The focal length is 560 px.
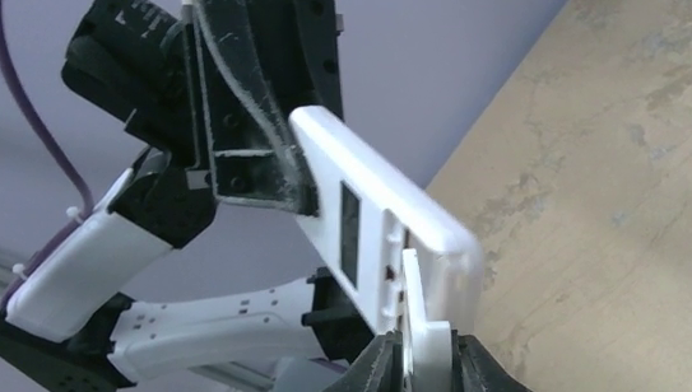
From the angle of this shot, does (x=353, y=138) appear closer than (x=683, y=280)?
Yes

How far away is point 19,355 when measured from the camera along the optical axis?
0.506 metres

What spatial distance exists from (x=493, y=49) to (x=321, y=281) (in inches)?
17.35

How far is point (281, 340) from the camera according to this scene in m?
0.503

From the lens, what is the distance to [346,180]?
0.628 ft

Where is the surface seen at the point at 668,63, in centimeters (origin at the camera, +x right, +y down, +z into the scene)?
(31.7, -13.3, 51.3)

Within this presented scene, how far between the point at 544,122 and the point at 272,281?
0.437m

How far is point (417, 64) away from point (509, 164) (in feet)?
0.652

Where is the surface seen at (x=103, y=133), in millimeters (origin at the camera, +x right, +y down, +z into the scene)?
(-277, -71, 699)

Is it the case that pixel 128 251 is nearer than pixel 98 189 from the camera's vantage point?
Yes

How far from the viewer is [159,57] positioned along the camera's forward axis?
13.59 inches

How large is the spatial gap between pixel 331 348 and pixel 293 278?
0.326m

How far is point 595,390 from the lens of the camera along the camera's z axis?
390mm

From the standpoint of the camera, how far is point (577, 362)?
417mm

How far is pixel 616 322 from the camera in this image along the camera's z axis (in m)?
0.405

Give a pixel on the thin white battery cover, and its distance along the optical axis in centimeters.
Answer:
[431,364], 12.5 centimeters

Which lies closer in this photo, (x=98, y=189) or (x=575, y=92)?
(x=575, y=92)

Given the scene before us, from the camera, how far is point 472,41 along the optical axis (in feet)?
2.478
